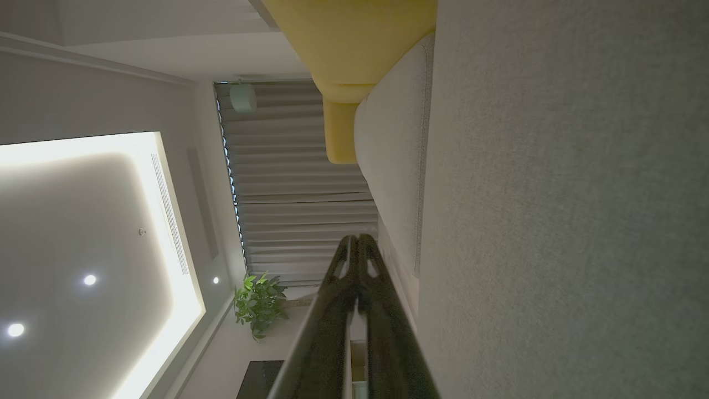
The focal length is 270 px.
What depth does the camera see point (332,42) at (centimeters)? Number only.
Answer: 68.3
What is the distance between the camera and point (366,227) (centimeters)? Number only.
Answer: 391.7
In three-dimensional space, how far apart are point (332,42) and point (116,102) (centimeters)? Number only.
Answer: 253.1
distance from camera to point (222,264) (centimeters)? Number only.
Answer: 393.3
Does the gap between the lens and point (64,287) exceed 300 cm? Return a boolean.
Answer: false
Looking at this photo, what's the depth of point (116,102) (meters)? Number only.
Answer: 2.212
